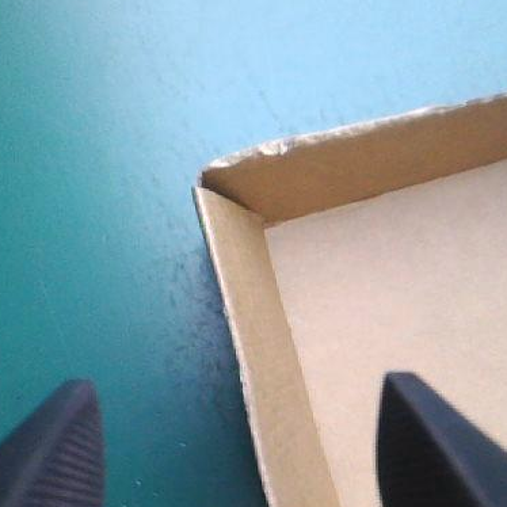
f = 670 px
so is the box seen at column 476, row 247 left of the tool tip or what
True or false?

False.

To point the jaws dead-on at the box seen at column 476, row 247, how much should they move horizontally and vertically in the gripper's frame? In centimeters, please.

Move 13.5 centimeters right and 6.0 centimeters down.

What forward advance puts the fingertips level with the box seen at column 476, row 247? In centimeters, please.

Around 24.7 centimeters to go.

